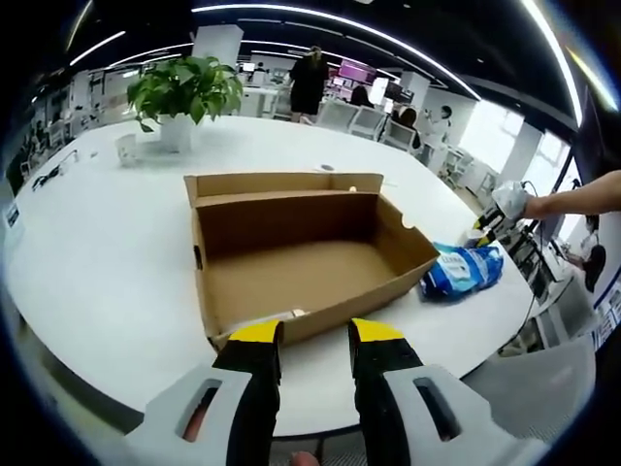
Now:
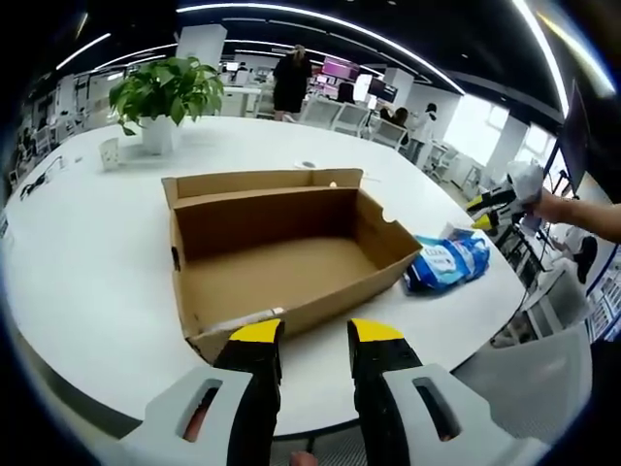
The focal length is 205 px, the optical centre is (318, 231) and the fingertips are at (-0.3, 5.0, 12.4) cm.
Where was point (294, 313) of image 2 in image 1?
[316, 315]
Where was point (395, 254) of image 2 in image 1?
[414, 261]
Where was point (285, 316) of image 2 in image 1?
[307, 319]
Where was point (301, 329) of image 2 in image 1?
[315, 331]
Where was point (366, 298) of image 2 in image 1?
[383, 303]
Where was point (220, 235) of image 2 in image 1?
[242, 235]
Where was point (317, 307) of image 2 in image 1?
[337, 310]
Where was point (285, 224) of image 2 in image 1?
[306, 227]
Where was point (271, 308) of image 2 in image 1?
[291, 310]
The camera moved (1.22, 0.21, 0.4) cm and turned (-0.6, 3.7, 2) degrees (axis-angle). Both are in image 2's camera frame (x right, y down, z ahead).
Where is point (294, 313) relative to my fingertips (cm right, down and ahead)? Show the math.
Match in image 1: (316, 315)
Lens distortion: too large to triangulate
Estimated depth ≈ 16.1 cm
Right of the camera ≈ -2.0 cm
Down from the camera ≈ 6.8 cm
Offset = (right, down, depth) − fingertips = (-2.0, 6.8, 16.1) − (-0.3, 5.0, 12.4) = (-1.7, 1.8, 3.7) cm
Is that point where the fingertips would close? no
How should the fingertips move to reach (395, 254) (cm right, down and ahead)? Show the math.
Match in image 1: (414, 261)
Lens distortion: small
With the camera's turn undone = (414, 261) rotated by (0.6, -3.7, -2) degrees = (399, 255)
Disparity in x = 399 − 395 = 4 px, too small to triangulate
Estimated depth ≈ 29.8 cm
Right of the camera ≈ 11.8 cm
Down from the camera ≈ 3.6 cm
Offset = (right, down, depth) − fingertips = (11.8, 3.6, 29.8) − (-0.3, 5.0, 12.4) = (12.1, -1.4, 17.4) cm
Is that point where the fingertips would close? no
